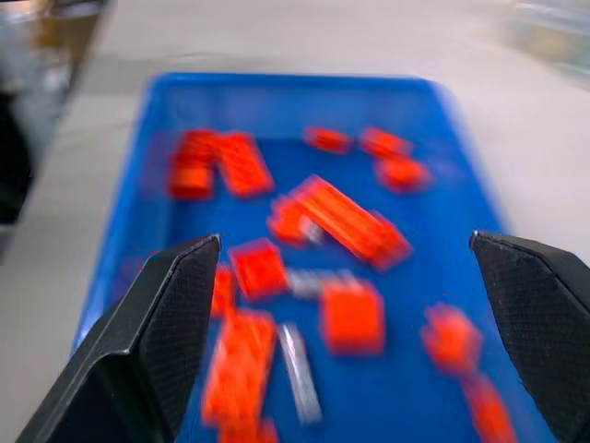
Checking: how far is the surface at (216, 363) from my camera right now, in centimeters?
19.4cm
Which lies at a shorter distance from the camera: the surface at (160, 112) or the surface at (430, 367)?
the surface at (430, 367)
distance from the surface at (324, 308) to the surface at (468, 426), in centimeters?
9.7cm
